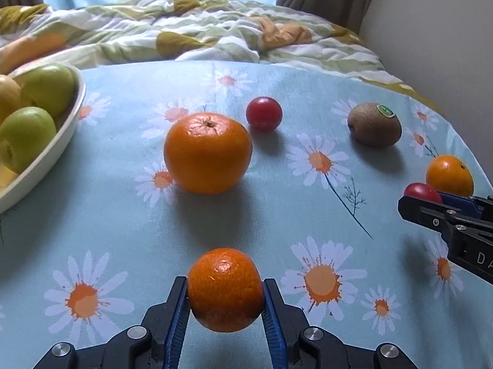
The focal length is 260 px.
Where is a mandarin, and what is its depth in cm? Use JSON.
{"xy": [226, 294], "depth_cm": 9.5}
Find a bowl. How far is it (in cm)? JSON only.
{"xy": [33, 174], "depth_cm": 14.3}
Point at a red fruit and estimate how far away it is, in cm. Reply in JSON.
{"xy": [263, 111], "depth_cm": 19.7}
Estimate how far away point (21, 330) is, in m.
0.12
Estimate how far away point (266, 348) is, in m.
0.14
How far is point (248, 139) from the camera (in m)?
0.16
